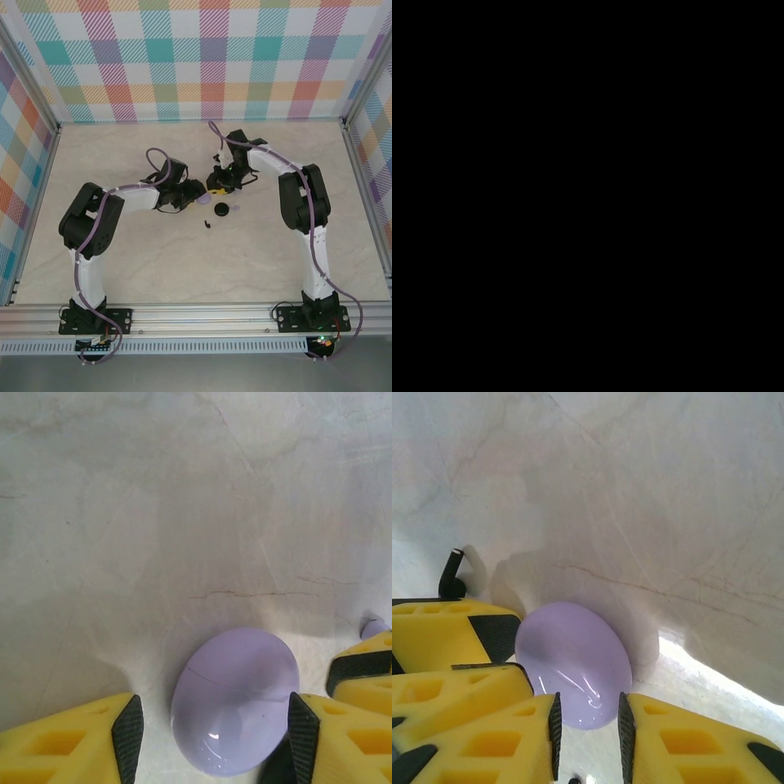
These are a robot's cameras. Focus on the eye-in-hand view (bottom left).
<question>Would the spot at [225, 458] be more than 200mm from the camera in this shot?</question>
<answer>nope</answer>
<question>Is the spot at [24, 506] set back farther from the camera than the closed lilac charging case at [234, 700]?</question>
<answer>nope</answer>
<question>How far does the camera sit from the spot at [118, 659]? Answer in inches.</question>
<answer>4in</answer>
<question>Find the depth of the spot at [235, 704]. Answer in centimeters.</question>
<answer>10cm</answer>
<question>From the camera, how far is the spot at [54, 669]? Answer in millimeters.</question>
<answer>81mm</answer>
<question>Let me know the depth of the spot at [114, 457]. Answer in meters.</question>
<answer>0.08m</answer>
